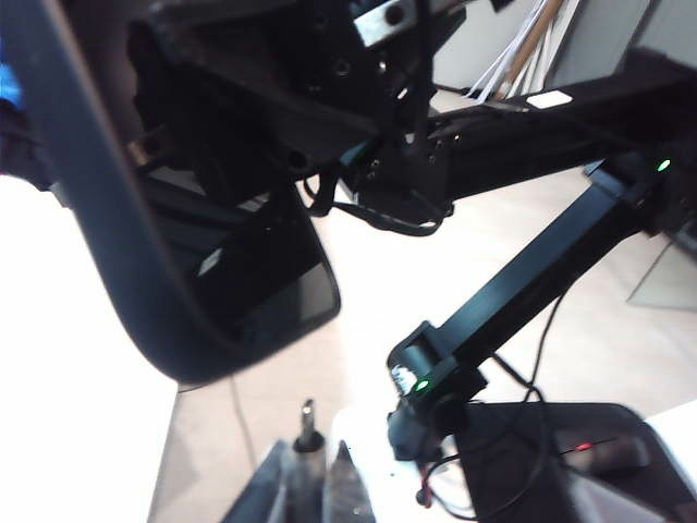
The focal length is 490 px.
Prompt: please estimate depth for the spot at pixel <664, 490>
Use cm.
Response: Estimated at 57.3 centimeters.

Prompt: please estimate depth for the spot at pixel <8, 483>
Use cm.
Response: Estimated at 40.4 centimeters.

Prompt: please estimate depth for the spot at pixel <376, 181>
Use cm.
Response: Estimated at 29.6 centimeters.

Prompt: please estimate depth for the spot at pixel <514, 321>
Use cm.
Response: Estimated at 45.6 centimeters.

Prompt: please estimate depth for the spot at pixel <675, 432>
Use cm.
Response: Estimated at 64.8 centimeters.

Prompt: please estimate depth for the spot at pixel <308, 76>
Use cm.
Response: Estimated at 16.4 centimeters.

